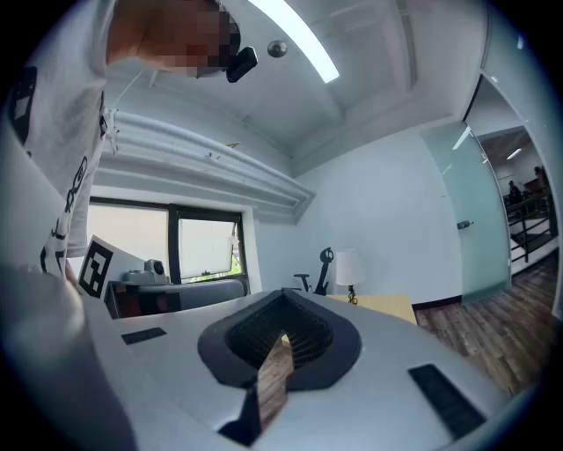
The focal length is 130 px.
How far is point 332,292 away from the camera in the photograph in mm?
1867

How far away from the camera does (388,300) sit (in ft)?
2.09

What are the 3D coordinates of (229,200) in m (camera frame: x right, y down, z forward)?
(-0.646, -0.290, 1.537)

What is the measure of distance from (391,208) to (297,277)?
1.75 m

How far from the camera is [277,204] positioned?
86.79 inches

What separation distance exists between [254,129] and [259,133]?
0.414 ft

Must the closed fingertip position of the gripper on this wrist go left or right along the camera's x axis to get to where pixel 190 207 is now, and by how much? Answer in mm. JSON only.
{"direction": "left", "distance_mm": 1075}

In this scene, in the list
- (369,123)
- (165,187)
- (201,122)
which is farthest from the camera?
(369,123)

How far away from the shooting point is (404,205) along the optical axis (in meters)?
1.34

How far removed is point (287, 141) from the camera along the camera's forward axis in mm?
2473

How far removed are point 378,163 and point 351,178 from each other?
1.493ft

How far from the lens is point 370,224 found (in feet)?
5.35

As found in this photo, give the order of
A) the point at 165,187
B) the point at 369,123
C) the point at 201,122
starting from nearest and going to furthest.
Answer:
1. the point at 165,187
2. the point at 201,122
3. the point at 369,123

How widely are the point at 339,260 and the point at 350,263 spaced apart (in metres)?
0.06

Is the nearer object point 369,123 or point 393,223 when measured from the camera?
point 393,223

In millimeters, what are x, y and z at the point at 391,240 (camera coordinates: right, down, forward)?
(1410, 202, 1433)

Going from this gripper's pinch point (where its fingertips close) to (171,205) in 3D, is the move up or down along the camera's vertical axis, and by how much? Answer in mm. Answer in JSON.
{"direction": "up", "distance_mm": 255}

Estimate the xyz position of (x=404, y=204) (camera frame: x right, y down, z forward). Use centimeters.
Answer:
(155.2, -25.0, 134.4)

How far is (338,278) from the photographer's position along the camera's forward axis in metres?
0.66

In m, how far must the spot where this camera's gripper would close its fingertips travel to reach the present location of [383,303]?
0.92

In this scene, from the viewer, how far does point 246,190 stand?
69.14 inches

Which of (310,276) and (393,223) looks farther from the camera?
(310,276)

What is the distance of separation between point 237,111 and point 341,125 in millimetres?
1795

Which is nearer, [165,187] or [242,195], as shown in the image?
[165,187]

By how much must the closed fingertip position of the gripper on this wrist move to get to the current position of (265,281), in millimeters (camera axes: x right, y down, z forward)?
(-217, 685, 1533)

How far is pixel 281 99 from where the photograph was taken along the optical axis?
1.61 meters

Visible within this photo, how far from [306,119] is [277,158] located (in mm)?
899
